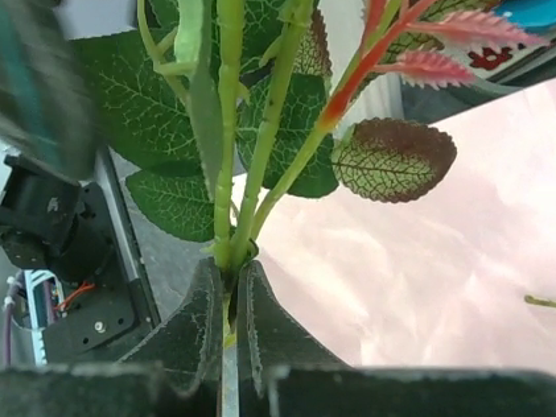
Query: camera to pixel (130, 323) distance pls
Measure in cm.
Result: 48.2 cm, roughly.
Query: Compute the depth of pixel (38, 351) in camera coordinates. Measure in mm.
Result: 505 mm.
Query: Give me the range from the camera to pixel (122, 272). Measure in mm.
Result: 517 mm.
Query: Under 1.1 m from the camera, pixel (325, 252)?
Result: yep
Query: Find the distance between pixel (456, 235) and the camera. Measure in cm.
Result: Roughly 43.4 cm.
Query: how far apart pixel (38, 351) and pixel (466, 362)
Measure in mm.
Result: My estimate is 399 mm.
